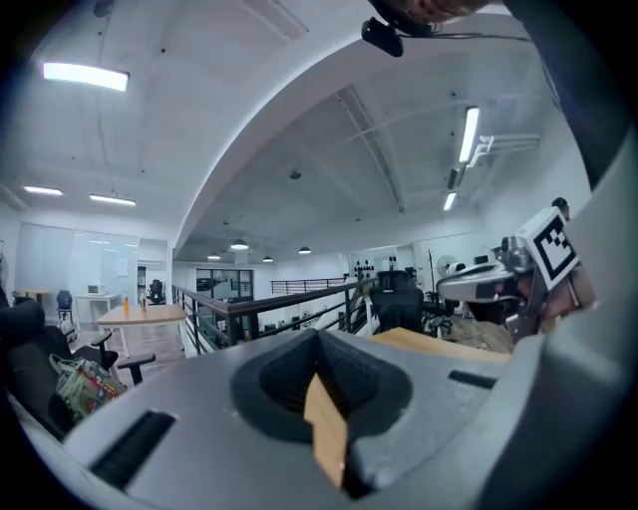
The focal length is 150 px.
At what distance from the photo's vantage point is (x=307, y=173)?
3.355 meters

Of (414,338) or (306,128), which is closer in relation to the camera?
(414,338)

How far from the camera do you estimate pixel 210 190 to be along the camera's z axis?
140.0 cm

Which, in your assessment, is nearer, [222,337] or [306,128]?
[222,337]

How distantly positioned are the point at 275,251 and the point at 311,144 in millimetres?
4796

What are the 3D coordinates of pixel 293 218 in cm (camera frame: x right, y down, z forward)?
(-96.4, -137.9, 564.1)

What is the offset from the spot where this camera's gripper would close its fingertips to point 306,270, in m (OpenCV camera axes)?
(-0.501, 0.602, 5.943)

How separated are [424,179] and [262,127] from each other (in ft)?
14.358

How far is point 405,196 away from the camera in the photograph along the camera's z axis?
4.281 m

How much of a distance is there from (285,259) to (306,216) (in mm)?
2070

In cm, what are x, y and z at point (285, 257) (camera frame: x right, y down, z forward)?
(-143.0, 13.5, 640.1)

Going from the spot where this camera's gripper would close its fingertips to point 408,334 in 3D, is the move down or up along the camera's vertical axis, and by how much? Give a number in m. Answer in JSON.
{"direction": "down", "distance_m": 0.436}

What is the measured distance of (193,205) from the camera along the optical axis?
5.319 feet

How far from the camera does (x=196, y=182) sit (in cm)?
252.9

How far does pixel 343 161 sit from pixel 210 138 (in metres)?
2.637

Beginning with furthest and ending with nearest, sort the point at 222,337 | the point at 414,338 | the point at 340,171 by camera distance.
the point at 340,171
the point at 222,337
the point at 414,338

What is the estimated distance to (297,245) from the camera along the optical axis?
6386mm

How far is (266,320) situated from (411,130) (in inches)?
360.34

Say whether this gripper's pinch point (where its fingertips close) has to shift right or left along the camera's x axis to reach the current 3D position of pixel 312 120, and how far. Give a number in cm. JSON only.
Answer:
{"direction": "left", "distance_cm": 11.0}

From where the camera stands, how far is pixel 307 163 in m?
3.030

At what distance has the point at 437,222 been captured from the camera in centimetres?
459.8

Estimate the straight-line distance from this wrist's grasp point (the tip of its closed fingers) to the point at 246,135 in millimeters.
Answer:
1286

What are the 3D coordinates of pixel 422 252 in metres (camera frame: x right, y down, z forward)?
(3.718, -0.067, 4.781)

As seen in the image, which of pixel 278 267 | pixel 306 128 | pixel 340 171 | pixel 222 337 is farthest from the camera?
pixel 278 267

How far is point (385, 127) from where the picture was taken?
6.417 feet

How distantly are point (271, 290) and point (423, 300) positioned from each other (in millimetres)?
6142

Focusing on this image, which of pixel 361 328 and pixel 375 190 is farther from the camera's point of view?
pixel 375 190
